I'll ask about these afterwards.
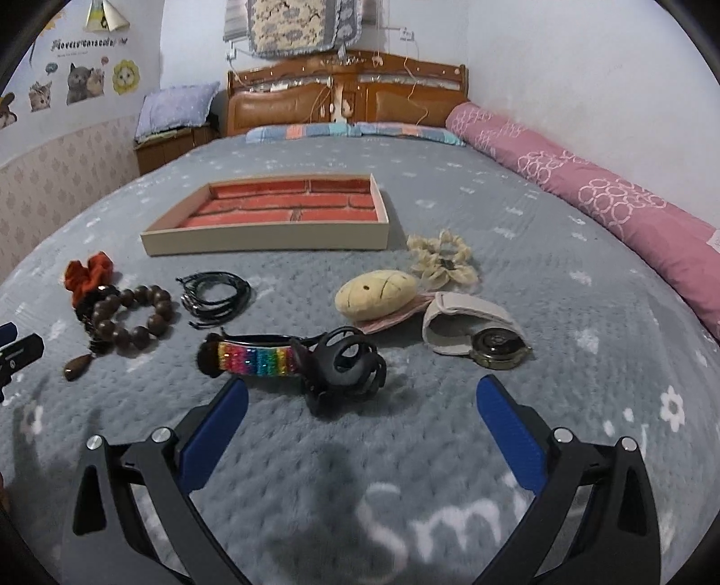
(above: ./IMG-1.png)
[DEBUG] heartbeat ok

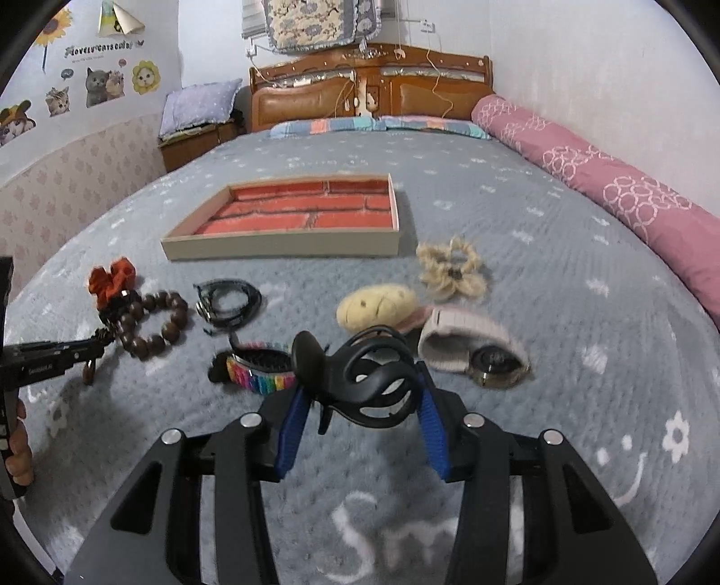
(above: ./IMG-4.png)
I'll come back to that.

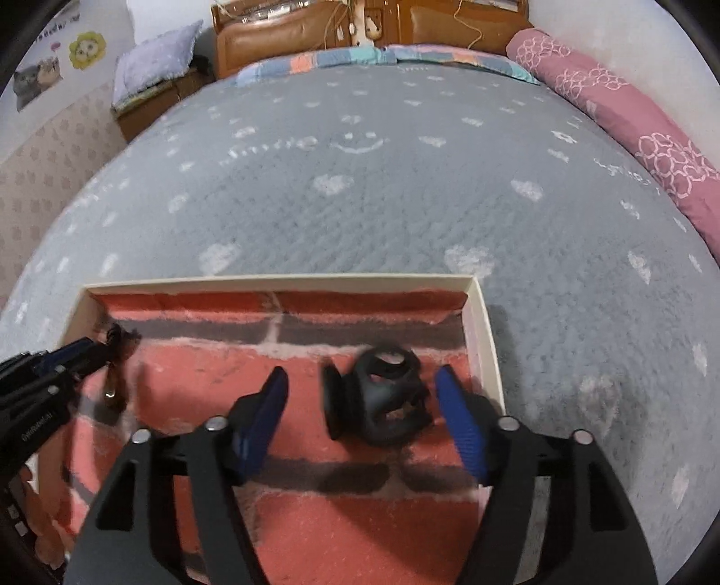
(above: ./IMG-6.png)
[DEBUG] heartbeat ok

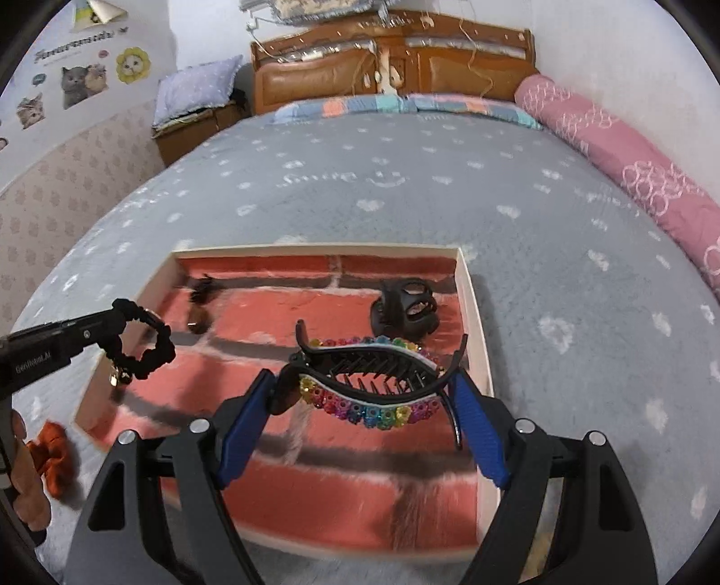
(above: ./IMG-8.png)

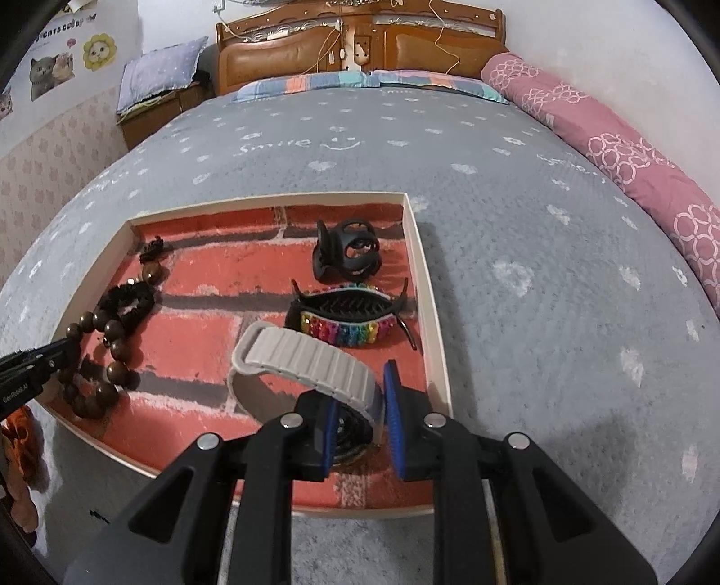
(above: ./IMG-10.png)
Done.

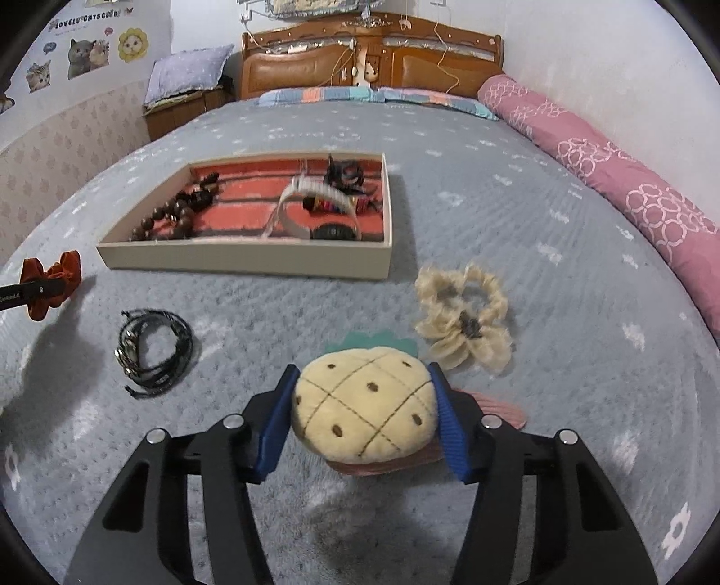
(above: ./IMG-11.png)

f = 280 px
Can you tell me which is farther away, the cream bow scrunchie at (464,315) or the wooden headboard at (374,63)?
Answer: The wooden headboard
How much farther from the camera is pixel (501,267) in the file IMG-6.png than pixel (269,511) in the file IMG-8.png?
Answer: 5.6 centimetres
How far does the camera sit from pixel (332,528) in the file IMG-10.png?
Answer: 10.4 centimetres
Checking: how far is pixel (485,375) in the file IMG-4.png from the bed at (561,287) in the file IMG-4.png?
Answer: 17.5 centimetres
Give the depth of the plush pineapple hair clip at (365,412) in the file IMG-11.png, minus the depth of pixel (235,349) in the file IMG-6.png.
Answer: -7.2 centimetres
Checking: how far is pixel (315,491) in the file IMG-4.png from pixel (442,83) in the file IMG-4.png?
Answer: 214.9 centimetres
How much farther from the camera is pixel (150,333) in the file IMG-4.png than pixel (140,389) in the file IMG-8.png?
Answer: 4.3 centimetres
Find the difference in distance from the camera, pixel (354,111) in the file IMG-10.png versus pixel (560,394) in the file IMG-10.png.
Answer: 47.6 centimetres
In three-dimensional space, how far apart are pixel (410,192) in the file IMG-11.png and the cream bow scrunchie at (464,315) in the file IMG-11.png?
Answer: 22.5 centimetres
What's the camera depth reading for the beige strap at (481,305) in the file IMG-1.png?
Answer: 17.8 centimetres
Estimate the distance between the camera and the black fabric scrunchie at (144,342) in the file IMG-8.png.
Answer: 22.5 centimetres
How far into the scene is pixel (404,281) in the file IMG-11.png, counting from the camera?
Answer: 22.3 centimetres
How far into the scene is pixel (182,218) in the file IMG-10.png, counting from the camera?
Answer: 24.7 centimetres
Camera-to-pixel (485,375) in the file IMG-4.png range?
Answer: 17.5 centimetres
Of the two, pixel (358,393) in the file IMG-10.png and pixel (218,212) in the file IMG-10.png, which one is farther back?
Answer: Pixel (218,212) in the file IMG-10.png
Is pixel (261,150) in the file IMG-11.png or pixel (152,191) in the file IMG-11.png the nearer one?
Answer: Pixel (152,191) in the file IMG-11.png
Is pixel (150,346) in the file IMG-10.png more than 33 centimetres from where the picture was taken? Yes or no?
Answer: No
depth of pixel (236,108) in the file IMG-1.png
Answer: 154.5 centimetres
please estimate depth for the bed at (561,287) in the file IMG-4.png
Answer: 25.6 centimetres
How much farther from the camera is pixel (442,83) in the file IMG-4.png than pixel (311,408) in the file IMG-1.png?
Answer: 129.6 centimetres
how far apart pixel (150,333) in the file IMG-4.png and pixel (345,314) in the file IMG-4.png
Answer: 21.4 centimetres
